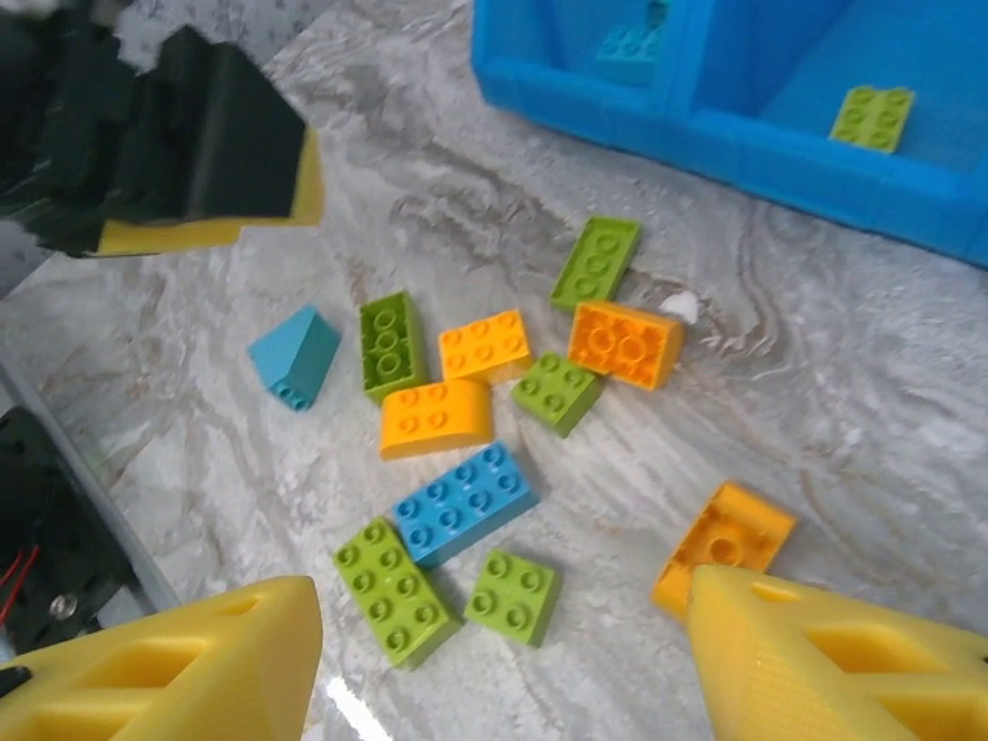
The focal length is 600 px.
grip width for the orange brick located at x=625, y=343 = 3 centimetres
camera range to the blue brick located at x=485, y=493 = 28 centimetres
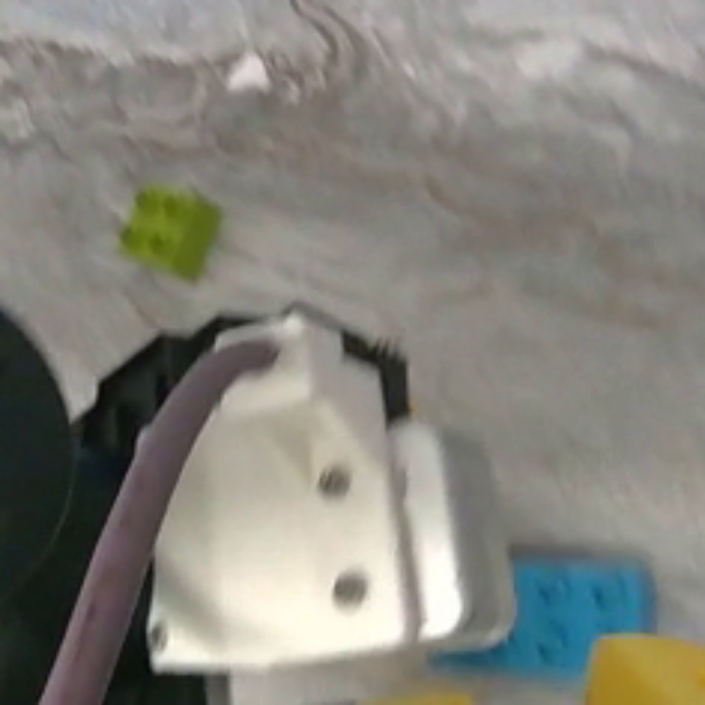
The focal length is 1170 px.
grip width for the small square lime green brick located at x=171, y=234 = 3 centimetres
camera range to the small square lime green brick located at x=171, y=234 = 47 centimetres
